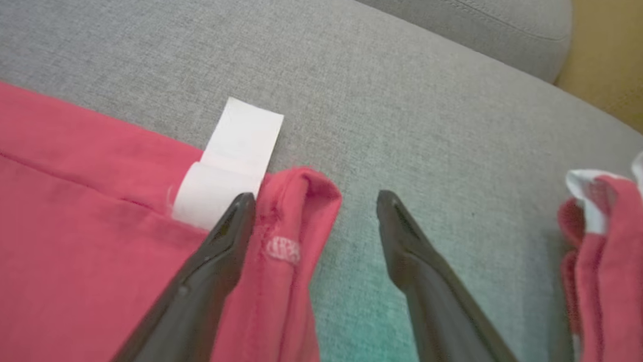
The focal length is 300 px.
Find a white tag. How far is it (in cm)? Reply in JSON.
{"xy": [229, 171], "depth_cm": 11.4}
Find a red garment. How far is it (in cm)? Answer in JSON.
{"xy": [56, 248], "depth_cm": 9.3}
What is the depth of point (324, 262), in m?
0.116
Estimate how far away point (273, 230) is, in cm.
9.7
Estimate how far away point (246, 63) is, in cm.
15.2
